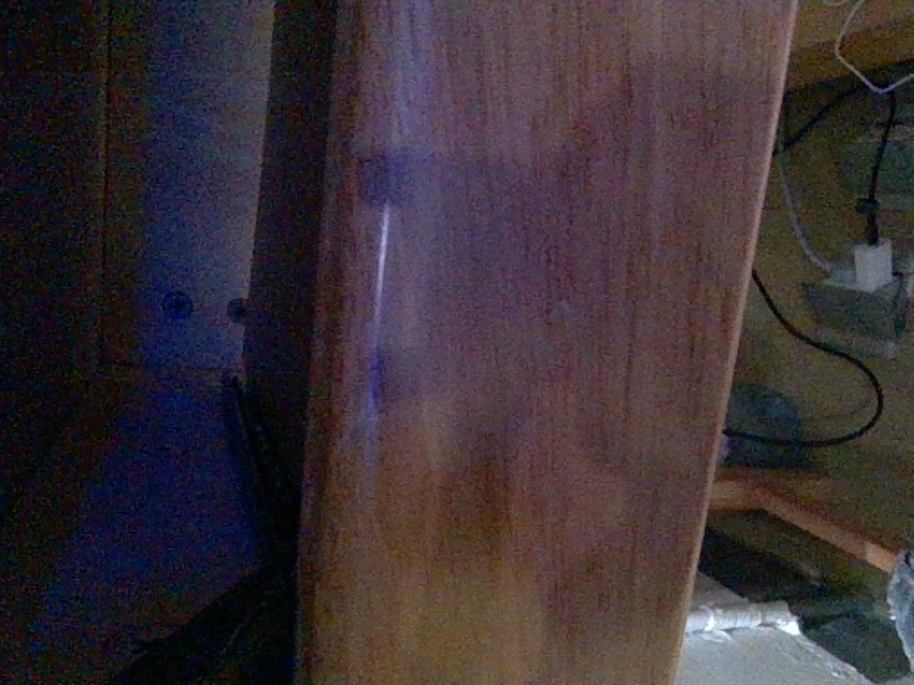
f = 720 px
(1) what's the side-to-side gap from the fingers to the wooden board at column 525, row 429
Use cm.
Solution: 1.0 left
